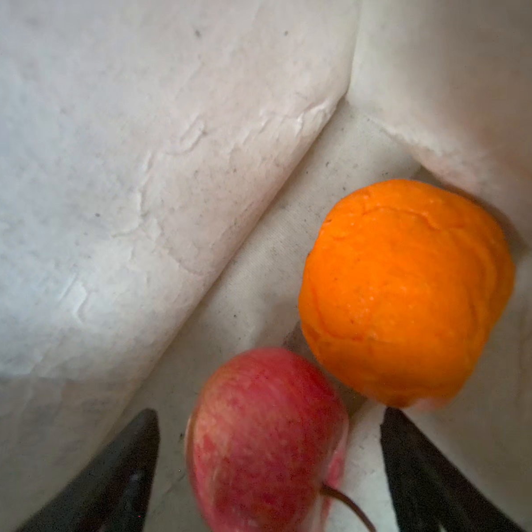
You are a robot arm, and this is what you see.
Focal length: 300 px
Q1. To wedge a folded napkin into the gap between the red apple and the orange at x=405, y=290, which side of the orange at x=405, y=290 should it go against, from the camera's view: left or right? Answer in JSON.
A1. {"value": "left"}

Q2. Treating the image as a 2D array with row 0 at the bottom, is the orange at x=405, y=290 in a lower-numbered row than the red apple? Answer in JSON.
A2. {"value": "no"}

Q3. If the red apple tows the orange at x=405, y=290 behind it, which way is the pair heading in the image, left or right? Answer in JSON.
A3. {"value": "left"}

